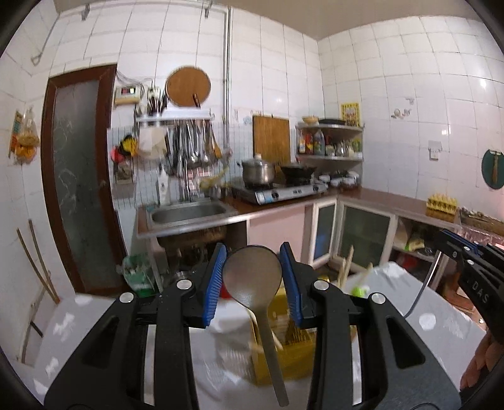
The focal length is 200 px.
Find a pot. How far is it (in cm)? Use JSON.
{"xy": [257, 172], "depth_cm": 133.6}
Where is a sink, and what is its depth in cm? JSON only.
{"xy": [189, 214], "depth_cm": 112.8}
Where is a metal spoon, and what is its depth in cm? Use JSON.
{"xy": [254, 278], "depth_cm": 10.3}
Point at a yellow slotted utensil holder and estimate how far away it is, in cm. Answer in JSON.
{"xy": [293, 353], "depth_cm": 19.2}
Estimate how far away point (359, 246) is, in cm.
146.9
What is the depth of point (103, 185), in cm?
112.0
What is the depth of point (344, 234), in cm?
159.9
